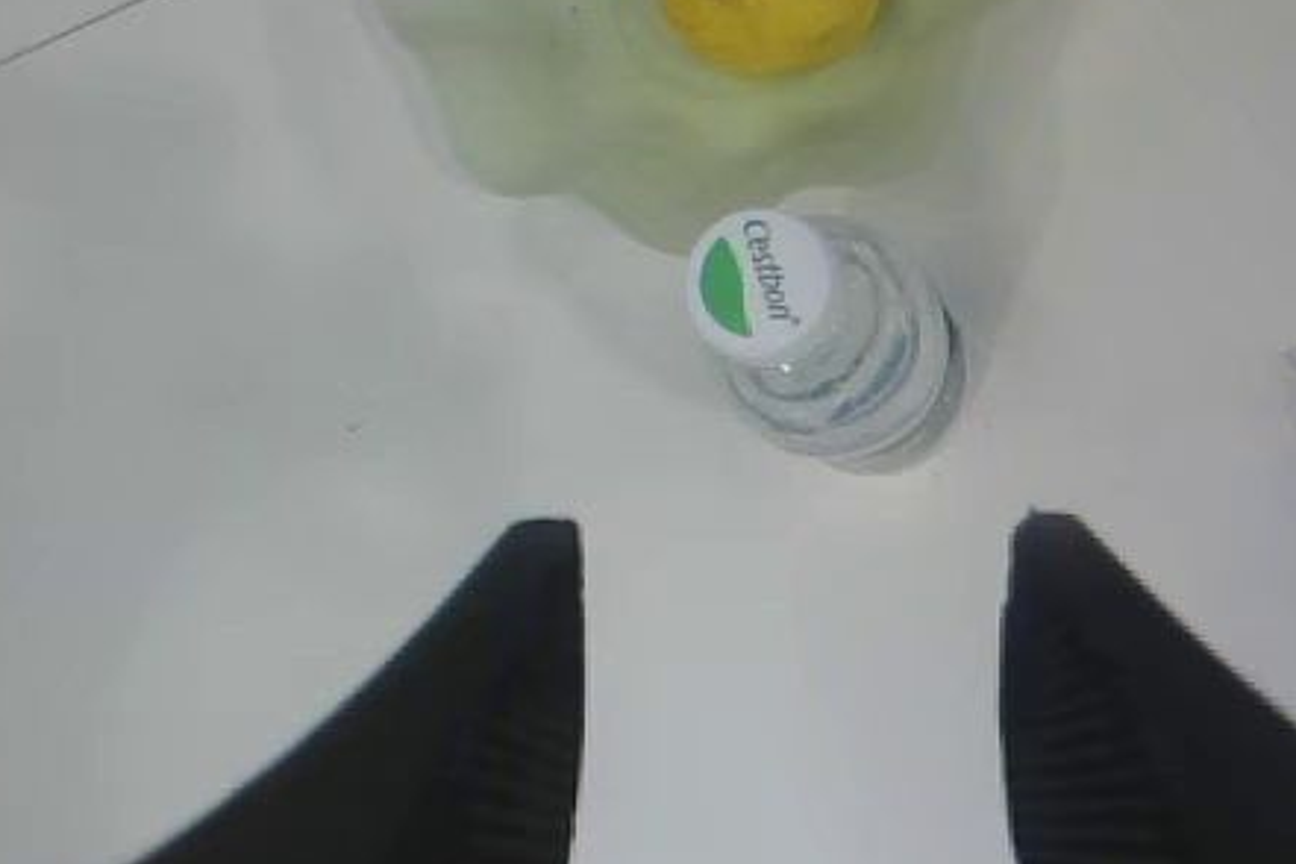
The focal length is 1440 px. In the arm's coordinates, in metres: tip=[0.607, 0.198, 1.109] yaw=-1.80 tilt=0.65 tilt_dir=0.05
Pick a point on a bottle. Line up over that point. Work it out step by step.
Bottle: at (836, 339)
Spot straight below the gripper: (1002, 619)
Error right in the picture ~ -0.023 m
Error up in the picture ~ 0.055 m
Picture right, in the arm's axes = (cos(yaw), sin(yaw)) = (cos(-1.80), sin(-1.80)) = (-0.227, -0.974)
Picture up, in the arm's axes = (-sin(yaw), cos(yaw)) = (0.974, -0.227)
Move = error right * picture right + error up * picture up = -0.023 * (-0.227, -0.974) + 0.055 * (0.974, -0.227) = (0.059, 0.010) m
Target = tip + move = (0.607, 0.198) + (0.059, 0.010) = (0.666, 0.208) m
Length of the move = sqrt(0.059**2 + 0.010**2) = 0.060 m
Lined up before moving (within 0.02 m)? 0.060 >= 0.02, so no
